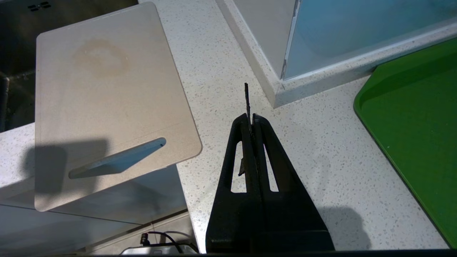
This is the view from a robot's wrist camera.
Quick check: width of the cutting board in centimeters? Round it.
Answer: About 25 cm
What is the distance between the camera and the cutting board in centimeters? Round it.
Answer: About 40 cm
